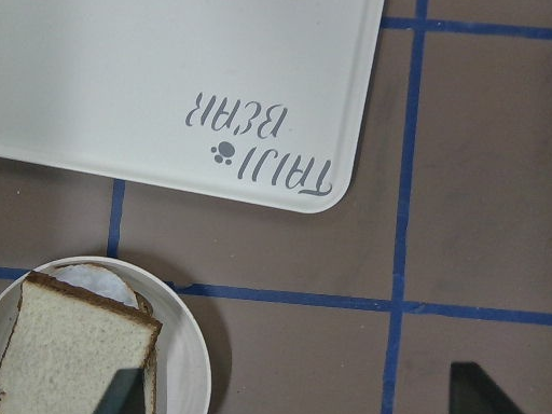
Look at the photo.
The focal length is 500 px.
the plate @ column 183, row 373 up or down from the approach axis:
down
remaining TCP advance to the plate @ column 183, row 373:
245 mm
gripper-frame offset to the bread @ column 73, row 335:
left: 153 mm / down: 75 mm / forward: 217 mm
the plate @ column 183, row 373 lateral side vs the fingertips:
left
